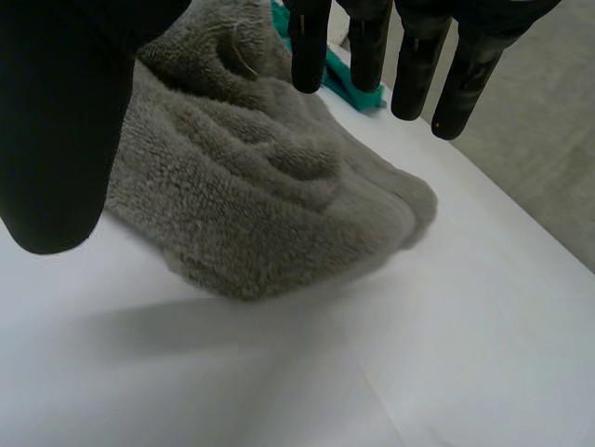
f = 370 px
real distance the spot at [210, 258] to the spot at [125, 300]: 4.6 centimeters.
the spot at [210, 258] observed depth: 18.7 centimeters.
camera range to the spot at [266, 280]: 19.8 centimeters.
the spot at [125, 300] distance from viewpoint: 15.5 centimeters.
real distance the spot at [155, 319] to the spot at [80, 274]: 3.7 centimeters.
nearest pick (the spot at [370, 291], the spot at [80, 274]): The spot at [80, 274].
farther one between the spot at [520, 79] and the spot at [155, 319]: The spot at [520, 79].
